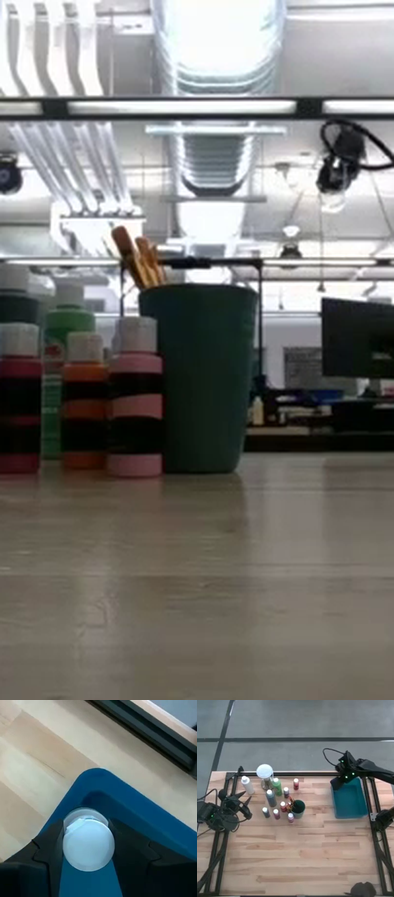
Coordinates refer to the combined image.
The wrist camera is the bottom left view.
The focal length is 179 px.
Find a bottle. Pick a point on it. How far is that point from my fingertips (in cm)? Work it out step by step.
Where the fingertips would meet: pixel (90, 827), depth ≈ 10.9 cm
Bottle: pixel (88, 843), depth ≈ 9.3 cm
Ahead = object depth − fingertip depth = 9.3 − 10.9 = -1.6 cm
Right of the fingertips ≈ -0.2 cm
Down from the fingertips ≈ 0.6 cm
Distance = √(ahead² + right² + down²) = √((-1.6)² + (-0.2)² + 0.6²) = 1.7 cm
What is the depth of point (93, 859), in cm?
9.2
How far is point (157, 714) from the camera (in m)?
0.198
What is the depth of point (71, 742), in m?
0.211
